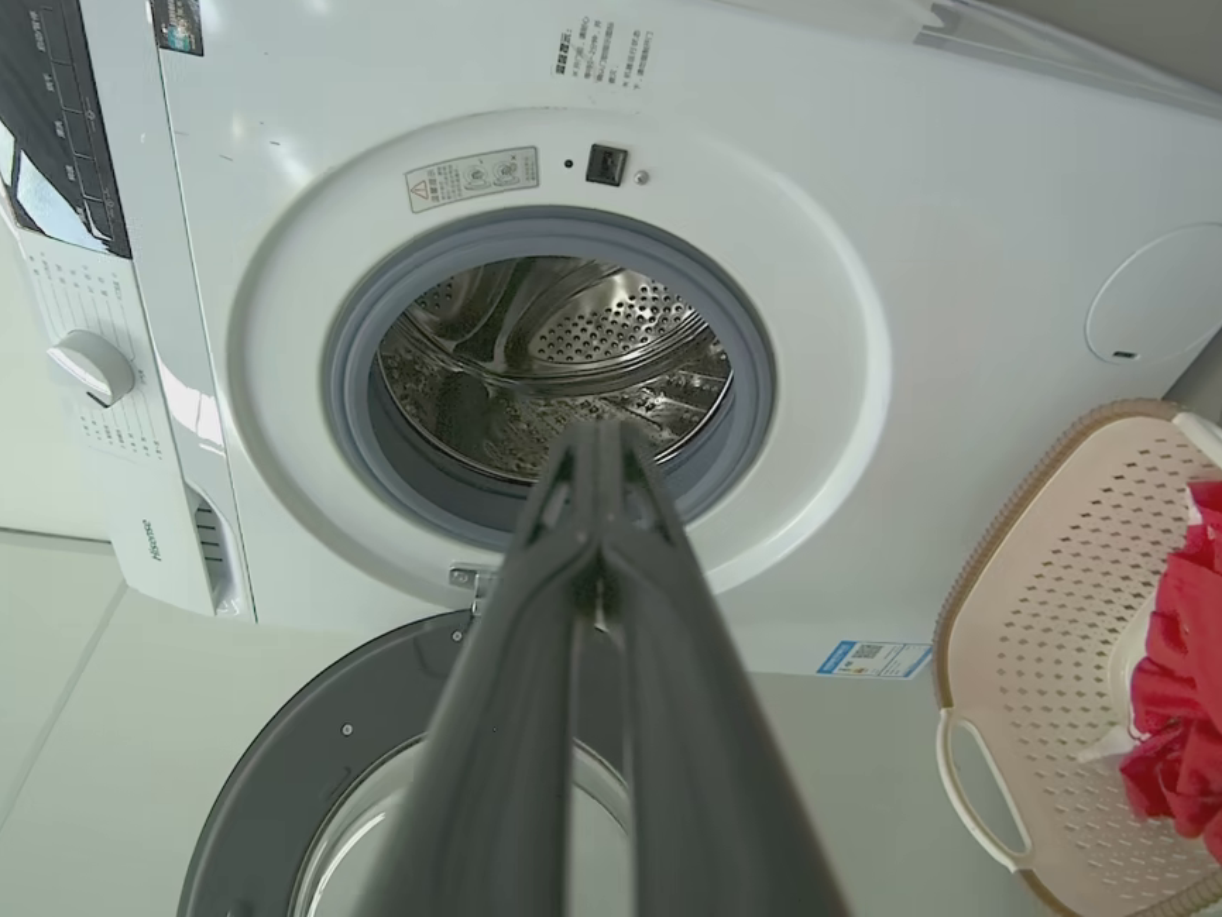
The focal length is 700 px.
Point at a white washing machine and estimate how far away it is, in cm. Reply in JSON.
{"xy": [459, 188], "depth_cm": 42.4}
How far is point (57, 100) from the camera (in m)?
0.38
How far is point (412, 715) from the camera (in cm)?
58.3
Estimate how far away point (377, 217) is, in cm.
43.3
